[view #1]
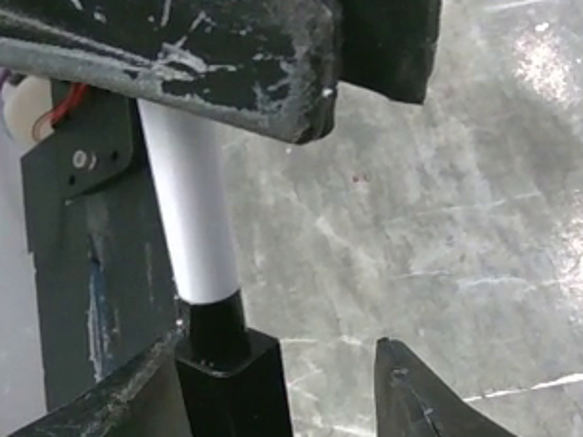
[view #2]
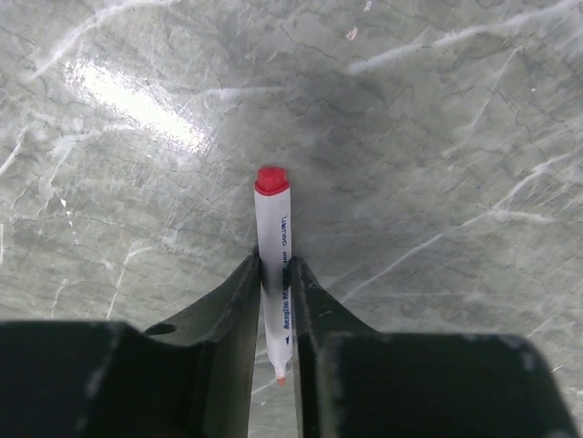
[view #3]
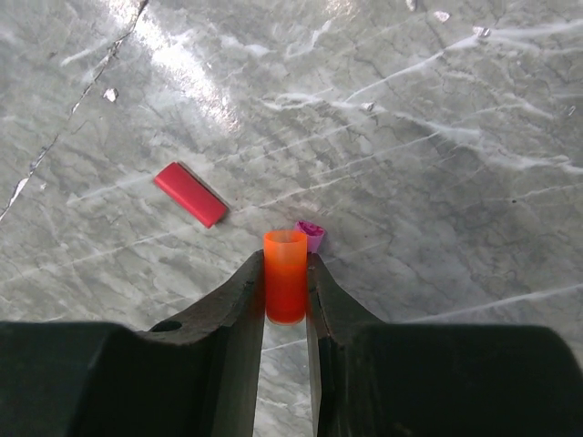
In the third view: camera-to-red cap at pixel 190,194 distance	0.150 m
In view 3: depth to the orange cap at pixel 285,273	0.133 m
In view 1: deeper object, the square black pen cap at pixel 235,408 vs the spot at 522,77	the spot at 522,77
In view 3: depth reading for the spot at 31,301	0.200 m
